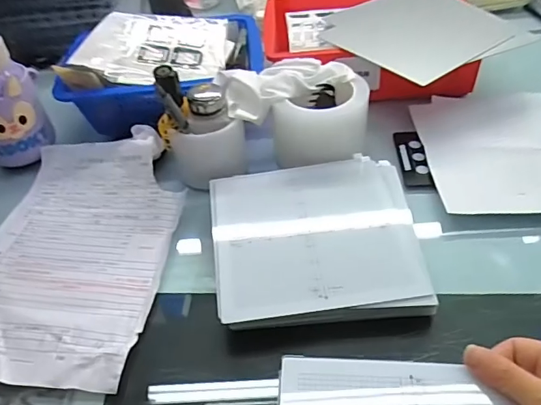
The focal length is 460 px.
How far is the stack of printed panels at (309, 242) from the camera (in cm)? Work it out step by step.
Opposite edges: (213, 258), (424, 258)
True size: about 20.9 cm
Apparent size = 424 - 213 = 211 px
Distance = focal length * true size / apparent size = 460 * 20.9 / 211 = 45.6 cm
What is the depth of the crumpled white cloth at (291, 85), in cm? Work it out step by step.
Opposite edges: (224, 97), (355, 74)
True size: about 15.5 cm
Apparent size = sqrt((355 - 224)^2 + (97 - 74)^2) = 133 px
Distance = focal length * true size / apparent size = 460 * 15.5 / 133 = 53.6 cm
